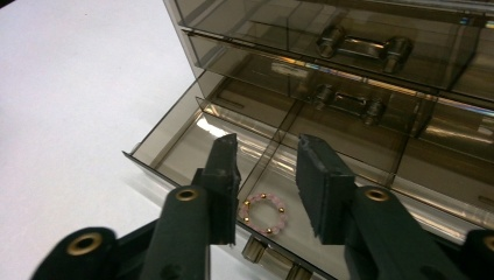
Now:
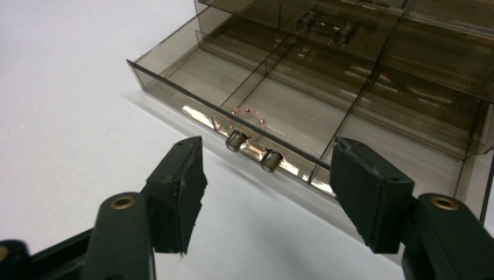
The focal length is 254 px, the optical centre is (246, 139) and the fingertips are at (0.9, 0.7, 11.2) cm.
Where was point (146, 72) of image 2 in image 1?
[141, 164]
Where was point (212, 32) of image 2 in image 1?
[214, 89]
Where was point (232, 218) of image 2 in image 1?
out of view
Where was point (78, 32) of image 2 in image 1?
[76, 102]
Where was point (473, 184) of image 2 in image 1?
out of view
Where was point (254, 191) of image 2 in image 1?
out of view
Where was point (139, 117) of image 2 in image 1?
[144, 209]
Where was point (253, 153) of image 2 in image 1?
[276, 266]
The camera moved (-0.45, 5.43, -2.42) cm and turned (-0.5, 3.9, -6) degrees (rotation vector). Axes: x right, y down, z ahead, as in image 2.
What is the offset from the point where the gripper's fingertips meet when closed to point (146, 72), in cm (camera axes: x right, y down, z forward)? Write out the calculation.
Same point in image 1: (141, 164)
Lens distortion: small
Corrected for the turn = (141, 164) rotated by (0.5, -3.9, 6) degrees = (118, 150)
Disparity in y = 150 − 72 = 78 px
Pixels from centre = 150 − 139 = 11 px
Depth = (focal length × move down − pixels from centre × move ahead) / disparity = (254 × 5.43 − 11 × (-2.42)) / 78 = (1379.22 − (-26.62)) / 78 = 1405.84 / 78 = 18.0 cm
Right of the camera = (x − centre x) × depth / focal length = (146 − 246) × 18.0 / 254 = -7.1 cm
Down from the camera = (y − centre y) × depth / focal length = (72 − 139) × 18.0 / 254 = -4.7 cm
Offset = (right, down, depth) − fingertips = (-7.1, -4.7, 18.0) − (0.9, 0.7, 11.2) = (-8.0, -5.4, 6.8) cm
Is that point where the fingertips would close? no
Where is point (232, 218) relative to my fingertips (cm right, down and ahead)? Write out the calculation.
Same point in image 1: out of view, so can't triangulate
Estimated depth ≈ 14.4 cm
Right of the camera = (x − centre x) × depth / focal length = (232 − 246) × 14.4 / 254 = -0.8 cm
Down from the camera = (y − centre y) × depth / focal length = (218 − 139) × 14.4 / 254 = 4.5 cm
Offset = (right, down, depth) − fingertips = (-0.8, 4.5, 14.4) − (0.9, 0.7, 11.2) = (-1.7, 3.8, 3.2) cm
Is that point where the fingertips would close? no
